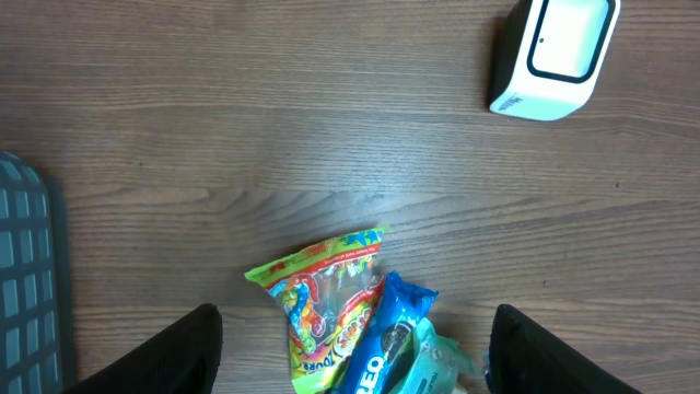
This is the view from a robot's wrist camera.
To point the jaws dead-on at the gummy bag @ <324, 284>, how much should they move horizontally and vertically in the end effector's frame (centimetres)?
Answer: It's 2.5 cm to the left and 14.4 cm down in the gripper's frame.
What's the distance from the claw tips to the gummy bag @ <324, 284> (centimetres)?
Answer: About 24.0 cm from the gummy bag @ <324, 284>.
